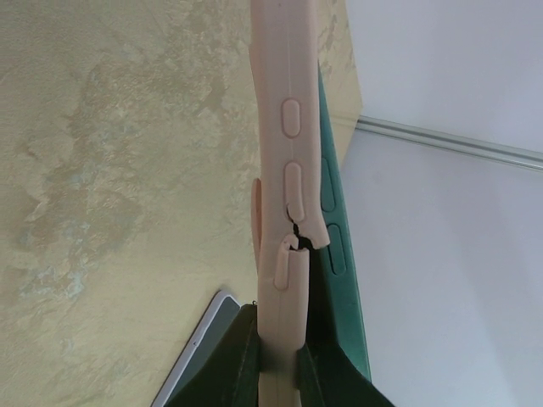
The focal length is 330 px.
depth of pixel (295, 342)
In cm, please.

Somewhere near 7.0 centimeters.

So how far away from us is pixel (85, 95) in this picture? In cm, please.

That's 18.0 centimeters.

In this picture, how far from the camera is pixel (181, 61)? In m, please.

The camera is 0.235 meters from pixel (181, 61).

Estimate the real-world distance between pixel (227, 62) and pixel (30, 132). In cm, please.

That's roughly 16.9 centimeters.

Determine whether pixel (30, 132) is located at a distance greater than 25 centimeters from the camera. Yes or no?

no

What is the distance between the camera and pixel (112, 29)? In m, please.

I'd say 0.182 meters.

